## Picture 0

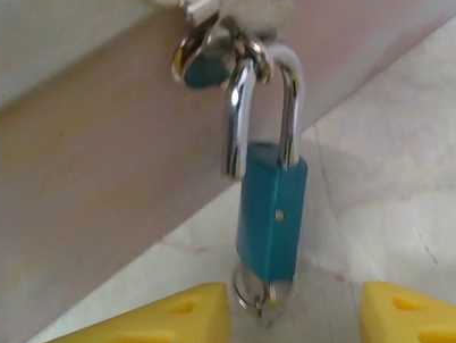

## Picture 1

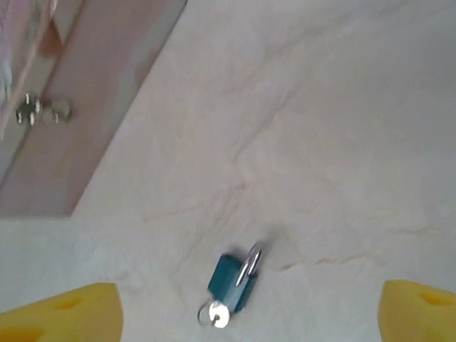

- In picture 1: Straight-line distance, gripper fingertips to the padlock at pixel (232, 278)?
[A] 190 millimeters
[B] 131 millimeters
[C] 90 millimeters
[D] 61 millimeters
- B
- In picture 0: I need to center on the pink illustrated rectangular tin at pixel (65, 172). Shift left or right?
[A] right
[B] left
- B
